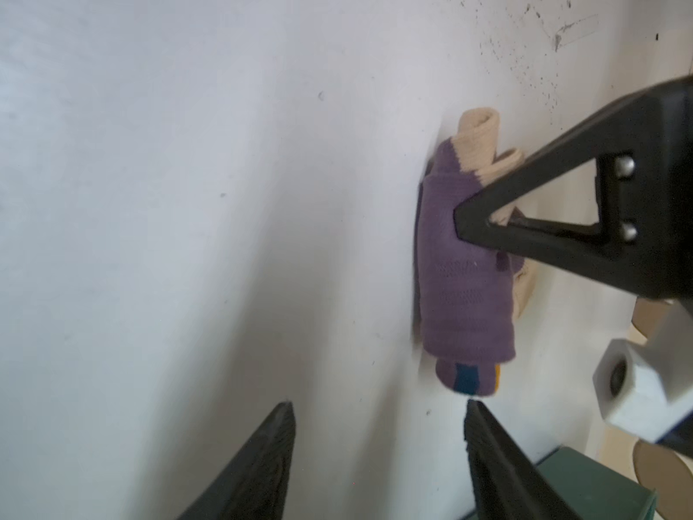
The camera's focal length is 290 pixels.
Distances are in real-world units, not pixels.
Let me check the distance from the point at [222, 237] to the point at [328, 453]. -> About 4.3 in.
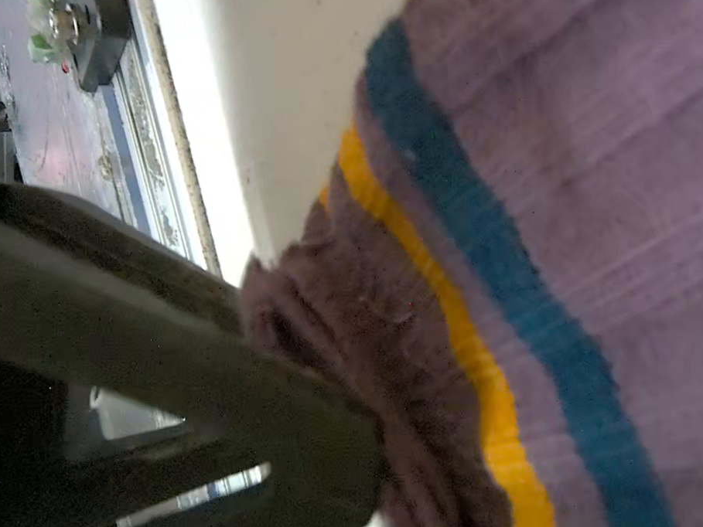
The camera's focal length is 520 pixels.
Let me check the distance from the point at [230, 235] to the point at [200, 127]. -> About 1.3 in.
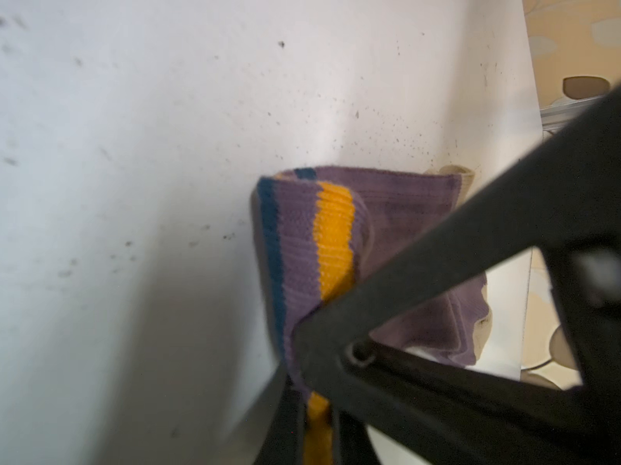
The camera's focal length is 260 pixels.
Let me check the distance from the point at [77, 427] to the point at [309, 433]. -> About 2.2 in.
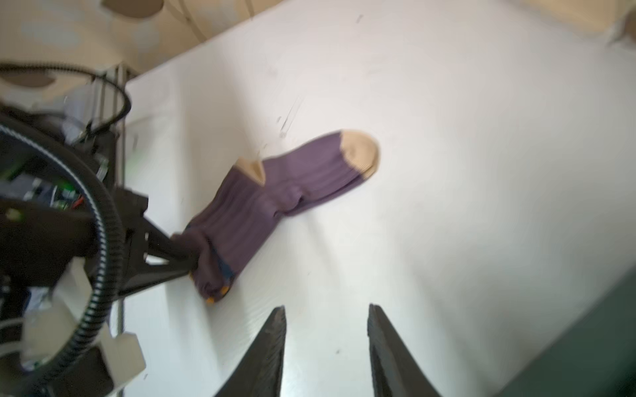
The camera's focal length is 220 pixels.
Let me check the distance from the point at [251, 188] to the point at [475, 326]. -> About 10.8 in.
